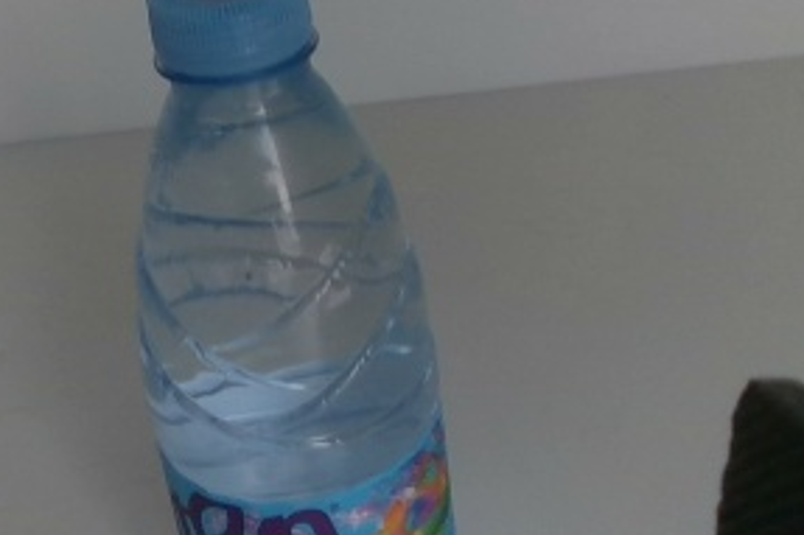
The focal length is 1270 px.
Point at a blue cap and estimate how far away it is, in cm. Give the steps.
Position in the image: (231, 15)
Opposite edges: (151, 31), (305, 3)
Apparent span = sqrt((305 - 151)**2 + (31 - 3)**2) = 157 px
Actual span ~ 3.0 cm
Depth = focal length * actual span / apparent span = 1270 * 3.0 / 157 = 24.3 cm
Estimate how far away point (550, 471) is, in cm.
35.3
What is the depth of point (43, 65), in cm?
58.0
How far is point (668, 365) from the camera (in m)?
0.39
